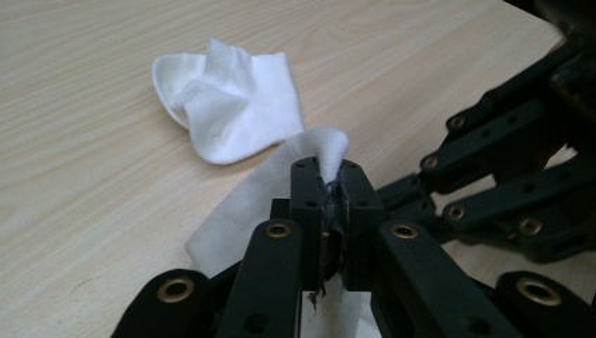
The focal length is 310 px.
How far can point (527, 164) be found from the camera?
125 mm

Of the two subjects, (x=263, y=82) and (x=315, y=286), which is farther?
(x=263, y=82)

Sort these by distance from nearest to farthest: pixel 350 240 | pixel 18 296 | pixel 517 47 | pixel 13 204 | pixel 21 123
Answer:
pixel 350 240
pixel 18 296
pixel 13 204
pixel 21 123
pixel 517 47

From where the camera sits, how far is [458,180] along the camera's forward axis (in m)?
0.13

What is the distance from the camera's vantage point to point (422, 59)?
0.28 meters

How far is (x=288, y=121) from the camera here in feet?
0.66

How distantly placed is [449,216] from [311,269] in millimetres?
62

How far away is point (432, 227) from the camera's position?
4.58 inches

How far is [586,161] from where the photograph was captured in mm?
92

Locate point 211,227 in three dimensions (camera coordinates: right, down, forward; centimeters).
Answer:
(-4.1, 2.7, 14.4)

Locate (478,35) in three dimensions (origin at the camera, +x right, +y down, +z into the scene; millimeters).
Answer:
(187, -138, 313)

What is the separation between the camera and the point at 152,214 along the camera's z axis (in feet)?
0.54

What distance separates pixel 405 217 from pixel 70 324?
0.15m

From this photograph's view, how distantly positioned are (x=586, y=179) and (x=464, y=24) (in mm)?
297

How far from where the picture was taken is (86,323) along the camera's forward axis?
0.13 m

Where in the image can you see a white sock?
[246, 211]

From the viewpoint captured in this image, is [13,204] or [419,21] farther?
[419,21]
